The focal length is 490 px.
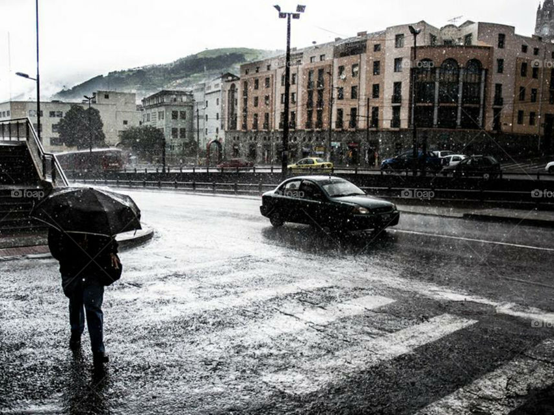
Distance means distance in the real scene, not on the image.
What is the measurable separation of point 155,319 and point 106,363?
1391 millimetres

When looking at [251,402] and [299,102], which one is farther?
[299,102]

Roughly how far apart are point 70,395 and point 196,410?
1.14 m

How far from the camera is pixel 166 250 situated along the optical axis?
36.4 ft

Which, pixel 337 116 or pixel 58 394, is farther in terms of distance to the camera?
pixel 337 116

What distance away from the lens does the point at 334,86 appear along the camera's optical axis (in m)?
73.0

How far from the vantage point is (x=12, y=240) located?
11.5 m

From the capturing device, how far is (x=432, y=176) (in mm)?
24625

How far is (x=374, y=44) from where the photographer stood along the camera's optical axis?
6743 cm

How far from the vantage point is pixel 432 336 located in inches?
215

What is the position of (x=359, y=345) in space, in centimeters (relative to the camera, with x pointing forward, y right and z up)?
(523, 89, -148)

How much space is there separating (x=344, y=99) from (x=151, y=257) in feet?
210

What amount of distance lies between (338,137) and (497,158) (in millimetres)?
21547

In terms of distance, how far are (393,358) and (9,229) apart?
37.9 ft

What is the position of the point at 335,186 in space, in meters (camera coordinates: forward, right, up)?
(13.43, 1.60, 0.57)

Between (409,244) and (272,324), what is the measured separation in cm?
636

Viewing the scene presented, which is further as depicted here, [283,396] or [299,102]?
[299,102]

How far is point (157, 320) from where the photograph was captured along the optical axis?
6150 mm

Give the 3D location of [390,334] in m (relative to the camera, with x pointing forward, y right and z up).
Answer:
(5.54, 1.28, -1.44)

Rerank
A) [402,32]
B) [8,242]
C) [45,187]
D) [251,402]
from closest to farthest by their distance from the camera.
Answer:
[251,402] < [8,242] < [45,187] < [402,32]

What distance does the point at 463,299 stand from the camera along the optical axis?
6960 mm

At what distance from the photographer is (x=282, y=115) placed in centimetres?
7775

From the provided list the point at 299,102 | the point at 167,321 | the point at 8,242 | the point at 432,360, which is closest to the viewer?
the point at 432,360
